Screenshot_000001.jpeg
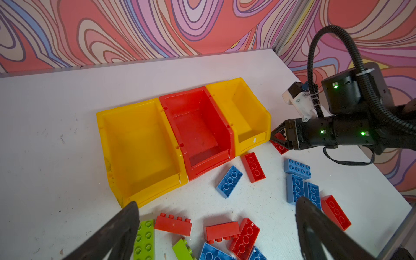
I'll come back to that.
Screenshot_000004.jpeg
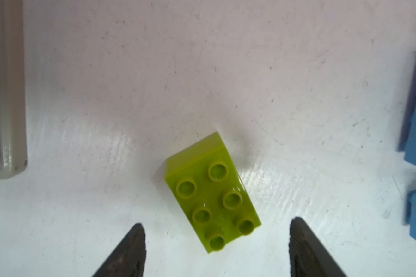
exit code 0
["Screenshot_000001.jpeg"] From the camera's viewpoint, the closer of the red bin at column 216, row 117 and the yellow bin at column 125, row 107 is the yellow bin.
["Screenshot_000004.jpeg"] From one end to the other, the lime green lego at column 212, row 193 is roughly 50 mm.
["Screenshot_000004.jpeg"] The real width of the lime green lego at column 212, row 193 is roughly 31 mm.
